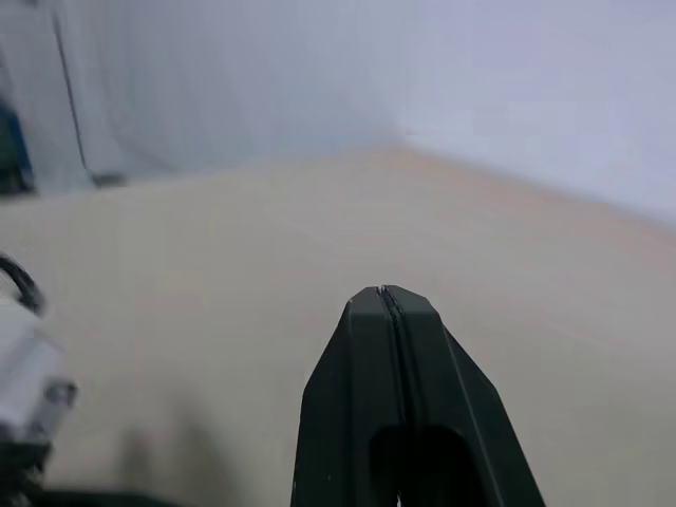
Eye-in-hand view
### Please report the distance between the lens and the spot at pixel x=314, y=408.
0.063 m.

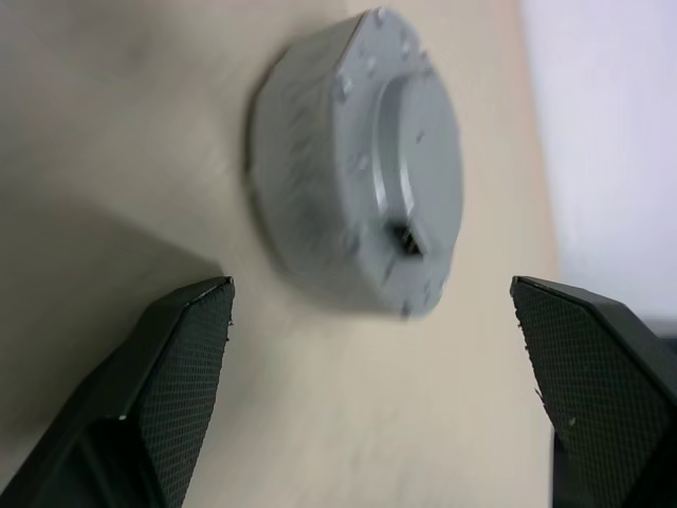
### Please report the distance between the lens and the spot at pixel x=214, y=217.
0.099 m.

